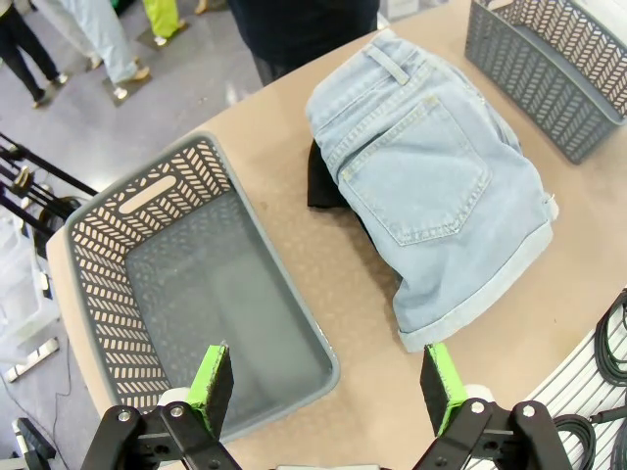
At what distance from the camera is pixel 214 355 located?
0.127 meters

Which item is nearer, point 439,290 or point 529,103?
point 439,290

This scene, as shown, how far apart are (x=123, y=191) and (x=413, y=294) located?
34.5 cm

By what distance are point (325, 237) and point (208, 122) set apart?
27.9 cm

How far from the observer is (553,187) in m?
0.431

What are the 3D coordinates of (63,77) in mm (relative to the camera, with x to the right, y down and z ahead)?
(-1855, -1157, 1988)

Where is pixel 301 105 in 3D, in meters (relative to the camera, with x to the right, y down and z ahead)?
(-0.018, -0.199, 0.527)

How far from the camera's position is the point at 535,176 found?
309 millimetres

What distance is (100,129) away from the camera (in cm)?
175.9

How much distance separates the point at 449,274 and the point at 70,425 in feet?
5.800

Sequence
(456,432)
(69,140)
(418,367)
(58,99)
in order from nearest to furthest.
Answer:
(456,432) → (418,367) → (69,140) → (58,99)

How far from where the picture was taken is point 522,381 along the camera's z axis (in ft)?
1.167

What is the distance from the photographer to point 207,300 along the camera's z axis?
1.430 feet

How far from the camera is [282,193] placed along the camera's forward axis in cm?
47.8

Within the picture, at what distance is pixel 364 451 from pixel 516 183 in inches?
13.29

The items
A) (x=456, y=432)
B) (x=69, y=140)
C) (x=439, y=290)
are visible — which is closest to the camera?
(x=456, y=432)

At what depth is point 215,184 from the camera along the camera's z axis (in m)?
0.457

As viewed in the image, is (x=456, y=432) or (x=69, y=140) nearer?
(x=456, y=432)

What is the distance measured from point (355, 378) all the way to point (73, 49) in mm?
3201

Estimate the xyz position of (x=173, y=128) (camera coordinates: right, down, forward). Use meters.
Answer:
(-0.704, -0.531, 1.659)

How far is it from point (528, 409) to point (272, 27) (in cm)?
69.4

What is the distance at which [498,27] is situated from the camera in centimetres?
40.6
